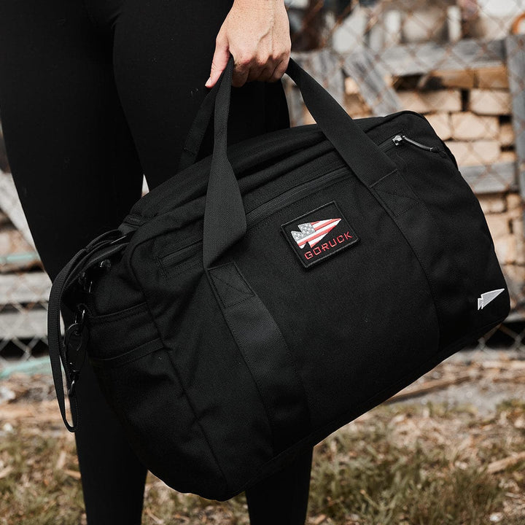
The real-world length of the black duffel bag at [278, 292] comes to approximately 0.512 m.
The side pocket at [152, 402] appears at a camera distance of 1.173 m.
The object referred to as the side pocket at [152, 402] is roughly 0.227 m long.
